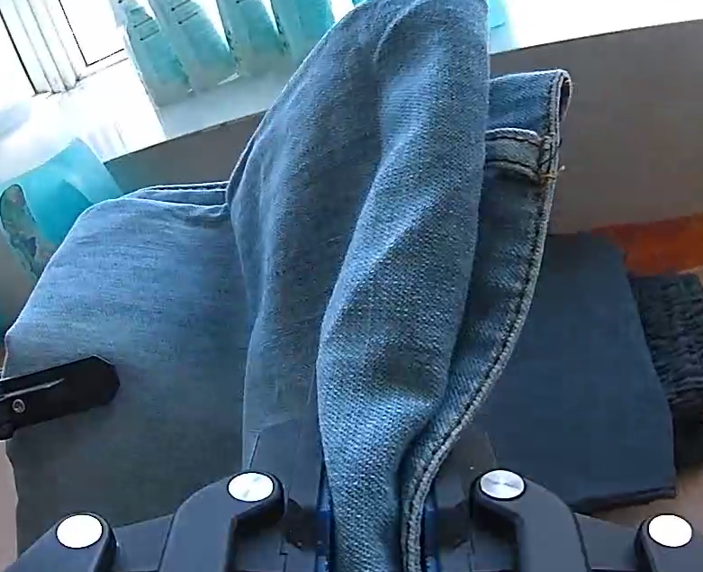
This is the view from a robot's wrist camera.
The distance from the camera to the folded dark pants @ (578, 372) is 31.3 centimeters.
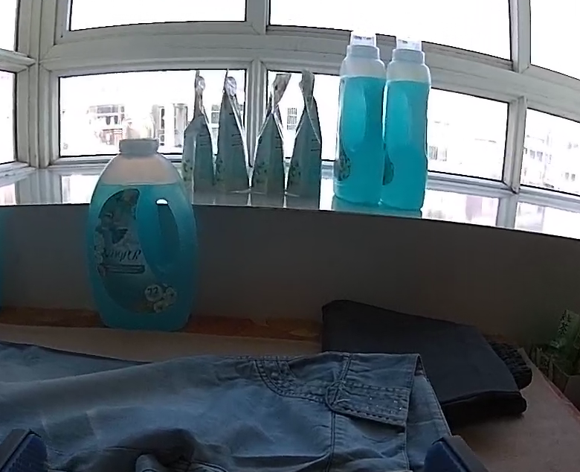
The distance from the camera to the spot at pixel (305, 46) is 136.4 centimeters.
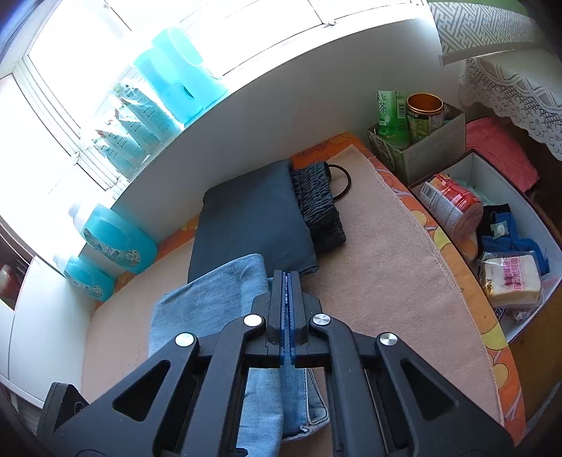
The distance from the camera to the dark folded garment @ (253, 225) is 30.6 centimeters.
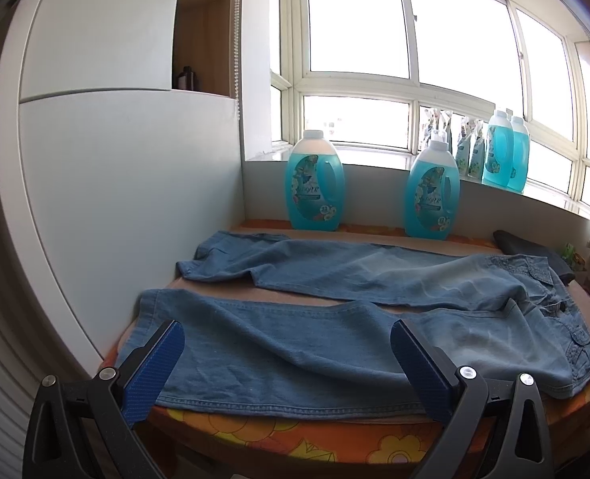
The distance from the camera to the detergent bottles @ (314, 184) is 61.6 centimeters.
